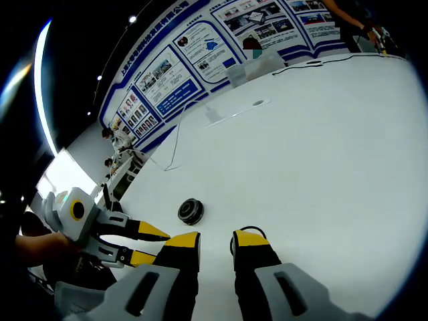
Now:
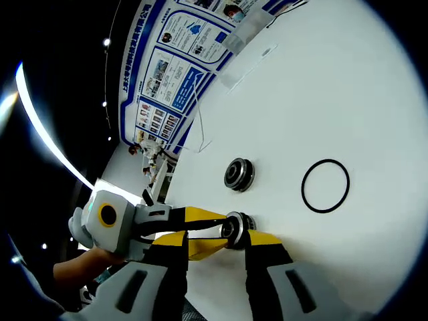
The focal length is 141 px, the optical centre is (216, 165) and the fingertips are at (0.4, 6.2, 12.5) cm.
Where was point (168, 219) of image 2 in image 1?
[125, 226]
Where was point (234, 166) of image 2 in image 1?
[188, 204]
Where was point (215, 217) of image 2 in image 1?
[161, 234]
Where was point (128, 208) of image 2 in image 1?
[93, 208]
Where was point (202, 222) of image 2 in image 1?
[151, 236]
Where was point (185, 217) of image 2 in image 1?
[139, 228]
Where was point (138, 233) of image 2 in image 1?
[96, 231]
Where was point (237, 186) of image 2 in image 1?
[186, 220]
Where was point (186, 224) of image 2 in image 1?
[139, 234]
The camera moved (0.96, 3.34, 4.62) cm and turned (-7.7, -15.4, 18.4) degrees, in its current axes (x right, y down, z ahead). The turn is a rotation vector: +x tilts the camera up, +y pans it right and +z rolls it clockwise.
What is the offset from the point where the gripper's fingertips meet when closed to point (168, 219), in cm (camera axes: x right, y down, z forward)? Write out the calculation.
Same point in image 1: (125, 226)
Lens distortion: too large to triangulate
Estimated depth: about 15.2 cm
Right of the camera: about -5.7 cm
Down from the camera: about 6.4 cm
From the fingertips = (right, down, depth) - fingertips = (-5.7, 6.4, 15.2) - (0.4, 6.2, 12.5) = (-6.1, 0.2, 2.7) cm
Between the fingers? no
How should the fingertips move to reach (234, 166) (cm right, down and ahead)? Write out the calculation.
Same point in image 1: (188, 204)
Lens distortion: too large to triangulate
Estimated depth: about 18.1 cm
Right of the camera = (x - centre x) * depth / focal length = (234 - 216) * 18.1 / 141 = 2.3 cm
Down from the camera = (y - centre y) * depth / focal length = (166 - 165) * 18.1 / 141 = 0.1 cm
From the fingertips = (right, down, depth) - fingertips = (2.3, 0.1, 18.1) - (0.4, 6.2, 12.5) = (1.9, -6.1, 5.6) cm
Between the fingers? no
